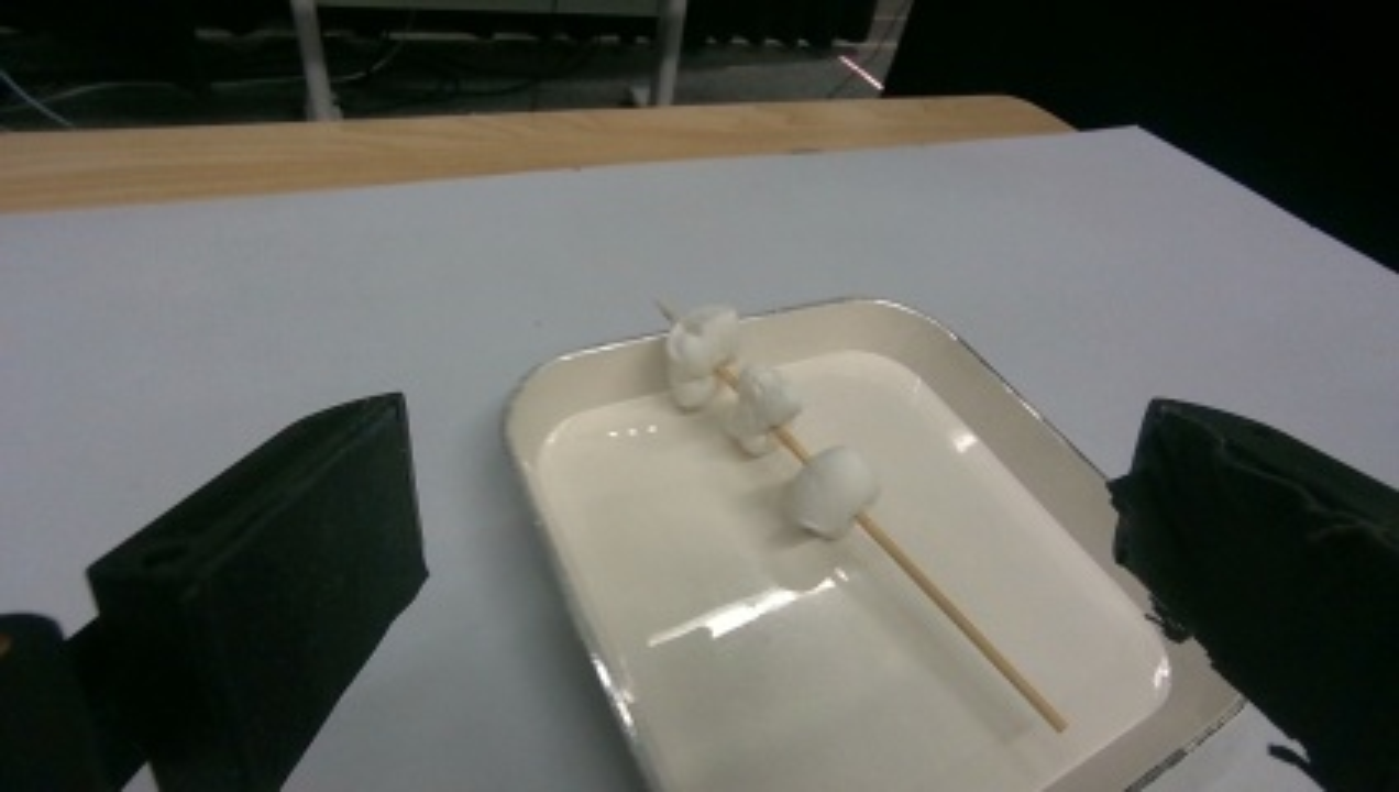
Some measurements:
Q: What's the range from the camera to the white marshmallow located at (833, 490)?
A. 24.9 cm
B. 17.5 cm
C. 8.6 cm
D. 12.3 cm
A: B
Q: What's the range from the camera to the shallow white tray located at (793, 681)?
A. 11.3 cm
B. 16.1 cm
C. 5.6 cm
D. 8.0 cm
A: B
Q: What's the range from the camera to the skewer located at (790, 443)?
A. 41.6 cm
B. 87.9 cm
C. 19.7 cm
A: C
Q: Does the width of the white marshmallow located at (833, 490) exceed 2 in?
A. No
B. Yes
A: A
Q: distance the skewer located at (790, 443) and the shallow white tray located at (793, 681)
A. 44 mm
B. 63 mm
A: B
